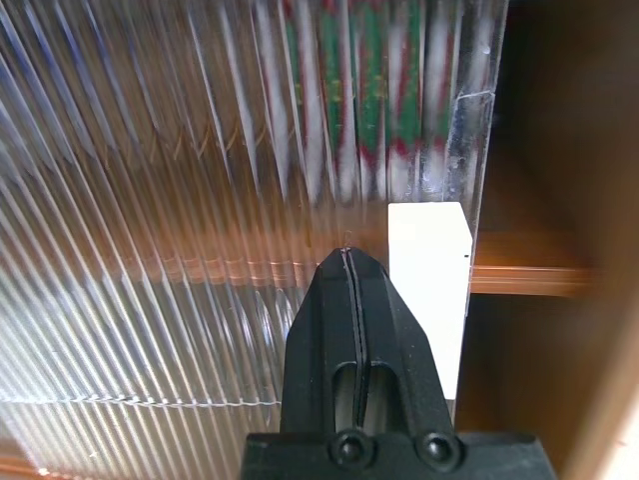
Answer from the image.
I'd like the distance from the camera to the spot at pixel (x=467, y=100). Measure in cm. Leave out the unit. 10
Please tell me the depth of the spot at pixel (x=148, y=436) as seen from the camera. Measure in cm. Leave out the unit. 20
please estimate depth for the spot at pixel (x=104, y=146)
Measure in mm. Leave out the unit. 130
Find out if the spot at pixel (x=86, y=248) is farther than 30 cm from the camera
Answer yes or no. no
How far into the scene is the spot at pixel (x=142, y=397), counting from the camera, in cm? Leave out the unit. 19
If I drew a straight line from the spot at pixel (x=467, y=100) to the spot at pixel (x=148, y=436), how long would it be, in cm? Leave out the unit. 22
